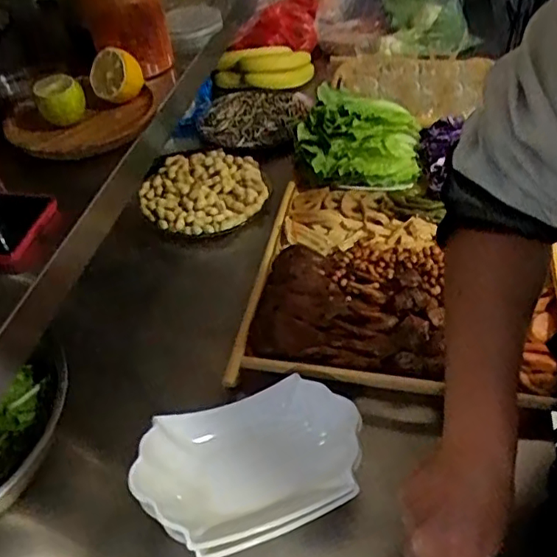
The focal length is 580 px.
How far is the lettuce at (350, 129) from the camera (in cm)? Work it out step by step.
Edge pixels: (295, 136), (419, 136)
Actual size ≈ 17.2 cm
Size in pixels = 419 − 295 = 124 px
Distance = focal length × actual size / size in pixels = 580 × 17.2 / 124 = 80.5 cm
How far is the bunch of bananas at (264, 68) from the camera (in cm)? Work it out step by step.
Edge pixels: (216, 68), (314, 68)
Actual size ≈ 17.9 cm
Size in pixels = 314 − 216 = 98 px
Distance = focal length × actual size / size in pixels = 580 × 17.9 / 98 = 105.9 cm
